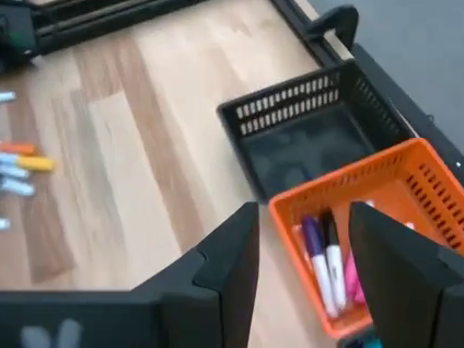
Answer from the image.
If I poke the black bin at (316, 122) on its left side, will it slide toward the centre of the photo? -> No.
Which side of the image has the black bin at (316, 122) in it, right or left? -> Right.
